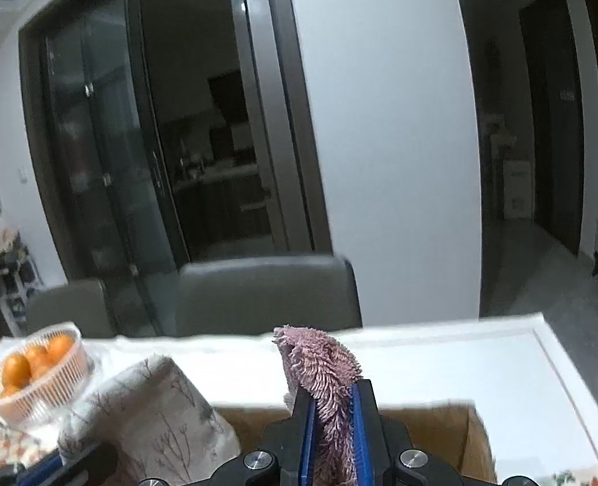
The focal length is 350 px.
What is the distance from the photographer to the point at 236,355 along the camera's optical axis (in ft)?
1.752

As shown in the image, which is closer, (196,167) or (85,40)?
(85,40)

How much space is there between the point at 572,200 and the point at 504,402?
2.594 meters

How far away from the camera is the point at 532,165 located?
2.722 metres

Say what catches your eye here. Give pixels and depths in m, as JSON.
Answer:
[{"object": "box", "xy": [477, 436], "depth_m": 0.155}, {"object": "grey cloth", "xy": [155, 420], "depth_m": 0.153}, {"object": "fuzzy pink towel", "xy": [320, 366], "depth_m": 0.122}]

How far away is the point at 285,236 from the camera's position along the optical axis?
160.8 centimetres

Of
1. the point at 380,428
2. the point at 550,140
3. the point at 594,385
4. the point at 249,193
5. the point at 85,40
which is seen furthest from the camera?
the point at 249,193

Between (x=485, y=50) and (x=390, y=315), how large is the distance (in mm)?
3099

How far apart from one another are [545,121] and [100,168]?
3255 mm

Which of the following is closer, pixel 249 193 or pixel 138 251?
pixel 138 251

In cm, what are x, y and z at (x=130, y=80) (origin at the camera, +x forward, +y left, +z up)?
(140.5, 79.4, 78.6)

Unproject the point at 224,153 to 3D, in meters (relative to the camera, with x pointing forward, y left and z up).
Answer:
(3.623, 0.786, 0.961)

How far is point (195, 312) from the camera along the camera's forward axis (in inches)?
25.45

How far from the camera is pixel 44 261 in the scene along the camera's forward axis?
1.752 m

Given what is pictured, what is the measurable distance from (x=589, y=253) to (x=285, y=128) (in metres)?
2.148

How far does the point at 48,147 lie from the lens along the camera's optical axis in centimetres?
158.3

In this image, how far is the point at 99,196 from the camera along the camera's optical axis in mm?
1656

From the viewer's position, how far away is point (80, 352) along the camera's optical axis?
1.770 feet
